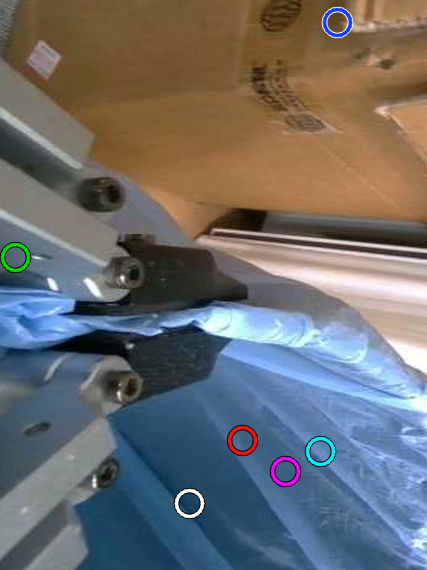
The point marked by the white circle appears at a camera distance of 9.0 inches.
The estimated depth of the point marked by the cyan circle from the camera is 7.3 inches.
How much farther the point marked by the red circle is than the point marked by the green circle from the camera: 5.3 inches.
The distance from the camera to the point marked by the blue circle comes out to 9.8 inches.
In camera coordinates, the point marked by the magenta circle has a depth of 7.9 inches.
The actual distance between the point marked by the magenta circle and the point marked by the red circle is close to 0.9 inches.
